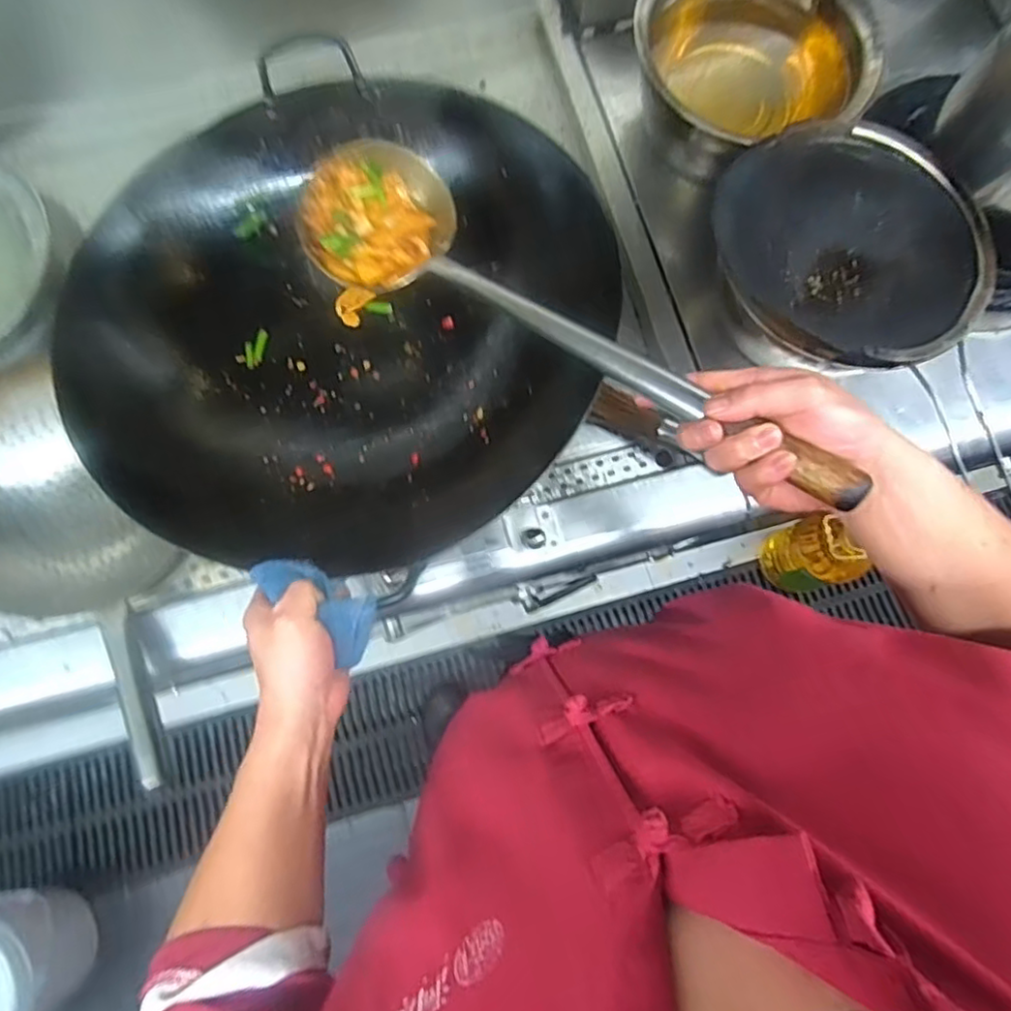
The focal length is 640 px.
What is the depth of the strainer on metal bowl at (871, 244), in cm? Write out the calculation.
Edges: (714, 244), (995, 246)
True span ≈ 32.4 cm
Span in the image = √((995 − 714)² + (246 − 244)²) = 281 px
Depth = focal length × true span / span in the image = 640 × 32.4 / 281 = 73.8 cm
